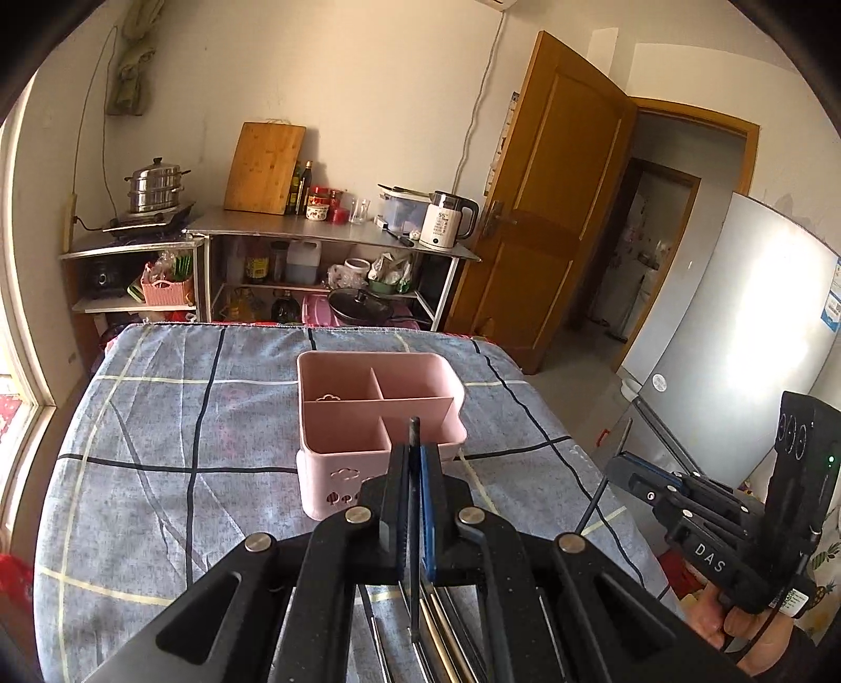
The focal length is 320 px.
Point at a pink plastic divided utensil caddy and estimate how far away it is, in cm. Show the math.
Pixel: (346, 402)
Opposite edges: (301, 435), (466, 436)
Apparent size = sqrt((466 - 301)**2 + (436 - 435)**2) = 165 px
True size ~ 15.2 cm
Depth = focal length * true size / apparent size = 320 * 15.2 / 165 = 29.5 cm
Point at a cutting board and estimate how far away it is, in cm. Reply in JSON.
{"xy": [267, 148], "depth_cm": 109.1}
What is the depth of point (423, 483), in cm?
9.5
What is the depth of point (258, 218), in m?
1.143
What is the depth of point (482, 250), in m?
1.427
